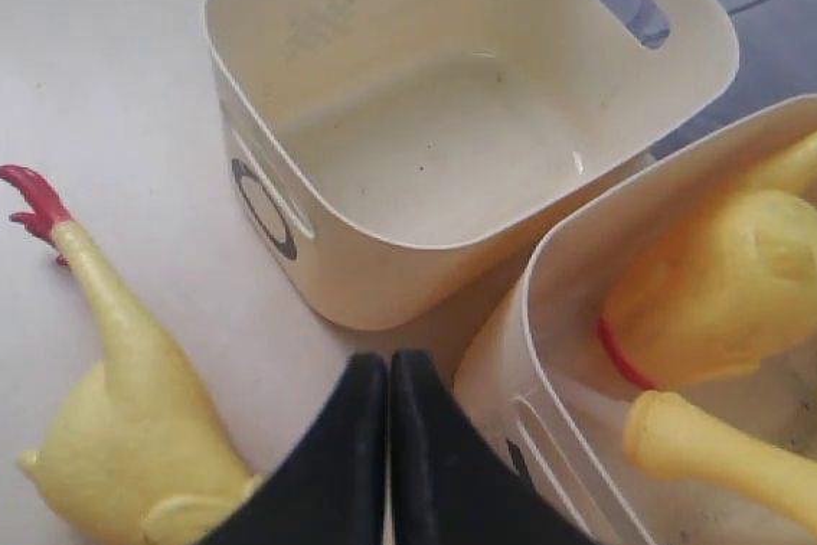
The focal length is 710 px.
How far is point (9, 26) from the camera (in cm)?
45.5
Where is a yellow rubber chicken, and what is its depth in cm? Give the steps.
Location: (745, 278)
Opposite edges: (708, 197), (796, 346)
Span in pixels = √((796 - 708)² + (346 - 197)²) = 173 px
Real span ≈ 8.2 cm
Distance = focal length × real span / span in pixels = 710 × 8.2 / 173 = 33.7 cm
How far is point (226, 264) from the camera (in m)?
0.406
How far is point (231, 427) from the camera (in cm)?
36.6
